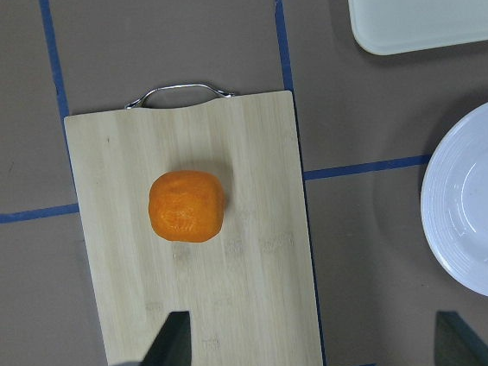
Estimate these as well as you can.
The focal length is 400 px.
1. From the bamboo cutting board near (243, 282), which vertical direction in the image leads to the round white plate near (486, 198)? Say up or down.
up
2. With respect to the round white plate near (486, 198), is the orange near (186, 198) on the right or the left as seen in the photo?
left
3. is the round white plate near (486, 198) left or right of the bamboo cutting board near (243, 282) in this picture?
right
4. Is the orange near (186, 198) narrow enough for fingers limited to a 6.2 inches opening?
yes
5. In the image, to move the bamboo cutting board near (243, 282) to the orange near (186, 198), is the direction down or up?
up
